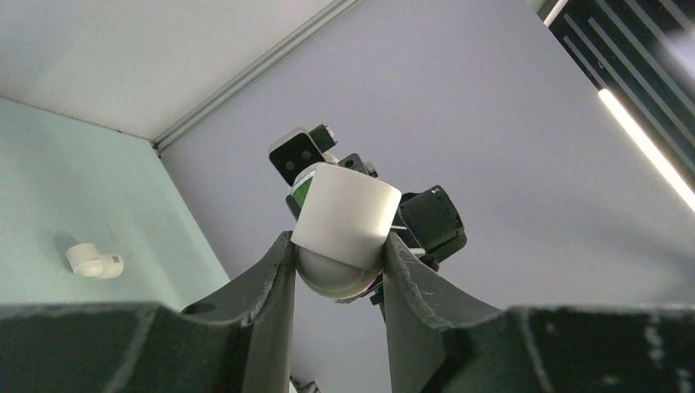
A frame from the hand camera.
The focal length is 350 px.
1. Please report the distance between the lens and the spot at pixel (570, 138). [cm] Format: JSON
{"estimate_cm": 78.4}
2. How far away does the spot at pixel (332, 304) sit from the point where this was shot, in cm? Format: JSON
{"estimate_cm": 85.9}
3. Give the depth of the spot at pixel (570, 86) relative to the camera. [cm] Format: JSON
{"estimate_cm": 79.1}
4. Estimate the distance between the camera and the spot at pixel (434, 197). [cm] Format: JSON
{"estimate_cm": 35.3}
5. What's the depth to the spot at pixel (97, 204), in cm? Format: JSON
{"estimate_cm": 59.4}
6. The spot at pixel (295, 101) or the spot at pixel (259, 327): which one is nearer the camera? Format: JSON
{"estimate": "spot at pixel (259, 327)"}
